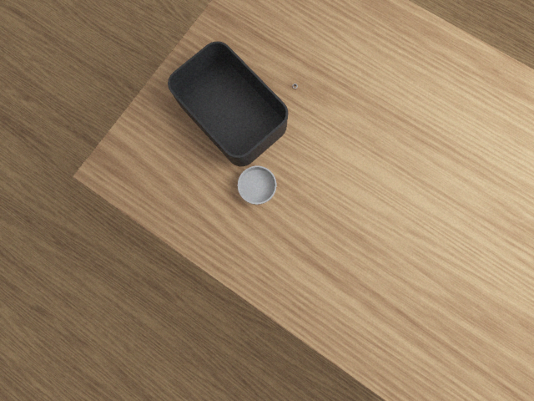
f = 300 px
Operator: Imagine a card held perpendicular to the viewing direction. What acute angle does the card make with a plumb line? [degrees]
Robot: 81°
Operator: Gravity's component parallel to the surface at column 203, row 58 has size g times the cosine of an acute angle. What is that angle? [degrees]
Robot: 0°
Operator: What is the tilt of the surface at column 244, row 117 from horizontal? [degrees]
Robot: 0°
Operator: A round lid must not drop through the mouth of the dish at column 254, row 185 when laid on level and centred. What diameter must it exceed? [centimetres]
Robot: 6.5 centimeters
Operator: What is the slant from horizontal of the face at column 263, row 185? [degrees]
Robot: 0°
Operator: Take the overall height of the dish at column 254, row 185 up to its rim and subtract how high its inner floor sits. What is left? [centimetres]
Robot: 1.4 centimeters
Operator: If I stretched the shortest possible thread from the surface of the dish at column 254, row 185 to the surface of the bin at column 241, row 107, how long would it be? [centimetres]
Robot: 1.0 centimeters
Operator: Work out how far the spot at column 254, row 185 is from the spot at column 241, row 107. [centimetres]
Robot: 15.5 centimeters
